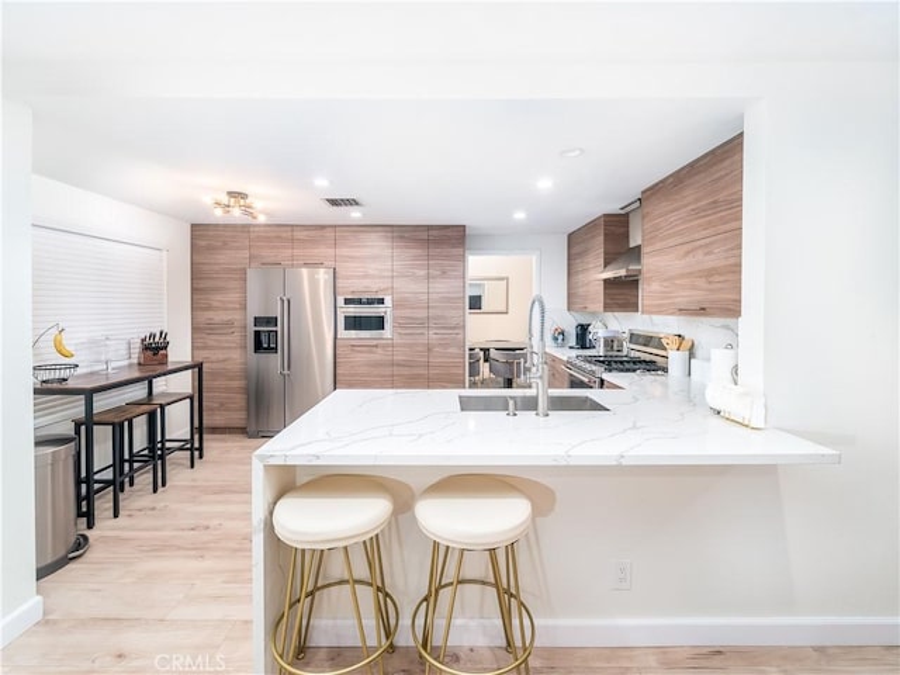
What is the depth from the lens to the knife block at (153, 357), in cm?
412.7
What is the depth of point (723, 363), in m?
2.232
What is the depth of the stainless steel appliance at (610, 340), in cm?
493.0
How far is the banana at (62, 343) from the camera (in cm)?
324.0
